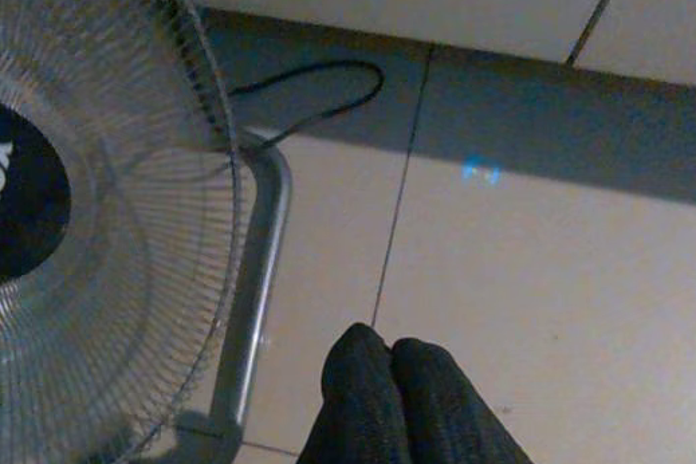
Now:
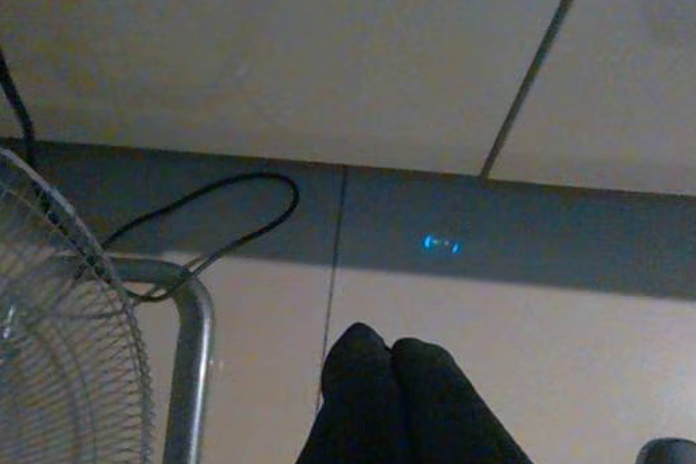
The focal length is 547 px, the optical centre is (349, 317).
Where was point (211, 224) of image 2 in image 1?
[299, 101]
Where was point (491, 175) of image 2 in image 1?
[576, 62]
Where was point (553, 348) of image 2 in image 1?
[614, 240]
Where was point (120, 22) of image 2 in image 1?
out of view
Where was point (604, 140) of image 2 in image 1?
[695, 17]
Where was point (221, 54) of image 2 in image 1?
out of view
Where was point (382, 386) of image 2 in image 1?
on the gripper
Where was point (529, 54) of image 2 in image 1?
out of view
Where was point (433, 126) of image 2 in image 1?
out of view
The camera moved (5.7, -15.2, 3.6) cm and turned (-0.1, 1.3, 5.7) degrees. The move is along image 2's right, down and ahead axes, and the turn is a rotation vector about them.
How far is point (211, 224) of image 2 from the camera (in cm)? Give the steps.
Match in image 1: (299, 101)
Lens distortion: small
Corrected for the turn = (299, 101) rotated by (0.1, -1.3, -5.7) degrees = (265, 106)
Disparity in y = 106 - 224 = -118 px
Pixels from centre = 106 - 317 = -211 px
Depth = (focal length * move down - pixels from centre * move ahead) / disparity = (547 * (-15.2) - (-211) * 3.6) / (-118) = (-8314.4 - (-759.6)) / (-118) = -7554.8 / (-118) = 64.0 cm
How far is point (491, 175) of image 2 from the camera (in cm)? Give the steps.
Match in image 1: (576, 62)
Lens distortion: small
Corrected for the turn = (576, 62) rotated by (0.1, -1.3, -5.7) degrees = (536, 43)
Disparity in y = 43 - 175 = -132 px
Pixels from centre = 43 - 317 = -274 px
Depth = (focal length * move down - pixels from centre * move ahead) / disparity = (547 * (-15.2) - (-274) * 3.6) / (-132) = (-8314.4 - (-986.4)) / (-132) = -7328 / (-132) = 55.5 cm
